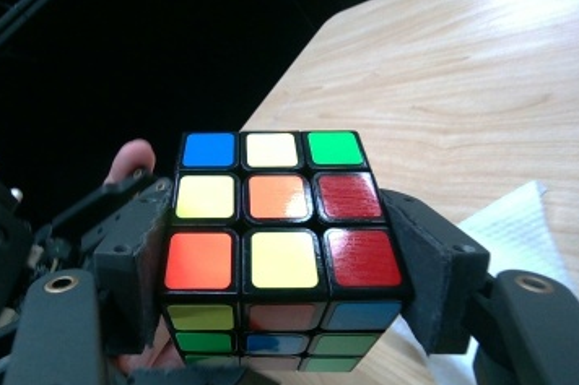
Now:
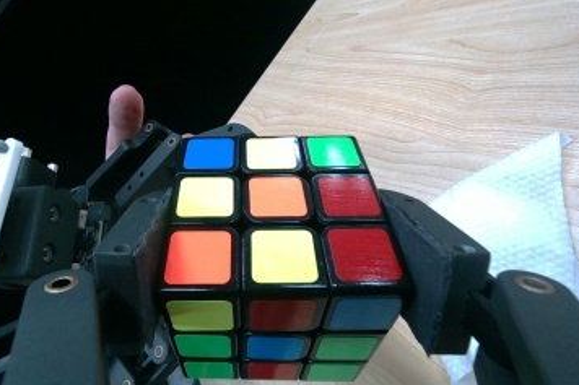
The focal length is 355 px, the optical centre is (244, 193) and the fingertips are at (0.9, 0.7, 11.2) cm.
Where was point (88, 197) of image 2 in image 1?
[49, 235]
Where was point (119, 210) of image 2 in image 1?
[82, 253]
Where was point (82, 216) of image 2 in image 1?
[34, 253]
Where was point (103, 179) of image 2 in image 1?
[73, 219]
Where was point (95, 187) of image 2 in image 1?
[60, 227]
